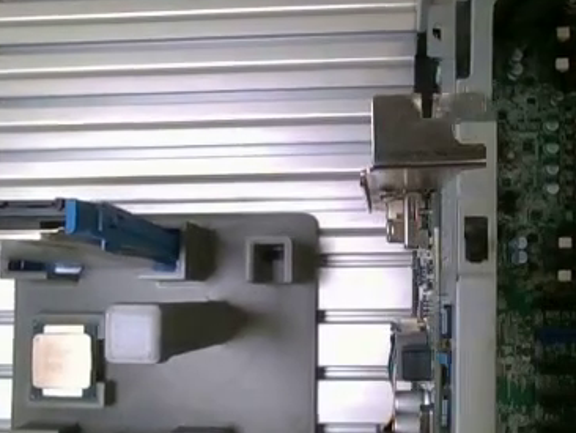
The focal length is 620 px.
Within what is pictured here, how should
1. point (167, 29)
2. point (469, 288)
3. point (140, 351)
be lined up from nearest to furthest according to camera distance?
1. point (469, 288)
2. point (140, 351)
3. point (167, 29)

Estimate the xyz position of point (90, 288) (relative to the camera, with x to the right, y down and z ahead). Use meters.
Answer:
(-0.139, 0.053, 0.456)

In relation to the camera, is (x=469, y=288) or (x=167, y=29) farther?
(x=167, y=29)

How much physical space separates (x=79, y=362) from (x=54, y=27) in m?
0.251

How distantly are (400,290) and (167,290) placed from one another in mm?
164

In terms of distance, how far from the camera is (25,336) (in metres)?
0.460

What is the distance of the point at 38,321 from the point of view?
450mm

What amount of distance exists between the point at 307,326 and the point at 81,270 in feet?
0.548

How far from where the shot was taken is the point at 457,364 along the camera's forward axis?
0.816ft

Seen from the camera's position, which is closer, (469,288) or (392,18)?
(469,288)

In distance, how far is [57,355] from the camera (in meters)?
0.438

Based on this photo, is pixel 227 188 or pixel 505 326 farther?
pixel 227 188

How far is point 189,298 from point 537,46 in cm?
29.2

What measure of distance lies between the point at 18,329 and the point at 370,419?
26.1 centimetres

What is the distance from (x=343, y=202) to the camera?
1.448 ft

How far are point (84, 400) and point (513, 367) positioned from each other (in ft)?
0.958

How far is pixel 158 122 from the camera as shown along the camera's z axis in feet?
1.555

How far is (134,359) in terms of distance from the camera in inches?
11.88

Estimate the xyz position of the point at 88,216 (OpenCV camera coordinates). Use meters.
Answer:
(-0.091, 0.001, 0.300)

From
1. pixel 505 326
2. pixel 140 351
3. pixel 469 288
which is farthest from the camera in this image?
pixel 505 326

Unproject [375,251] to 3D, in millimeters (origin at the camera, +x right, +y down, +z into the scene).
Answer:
(62, 25, 433)

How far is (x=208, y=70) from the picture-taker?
1.549ft

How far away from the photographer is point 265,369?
0.429m
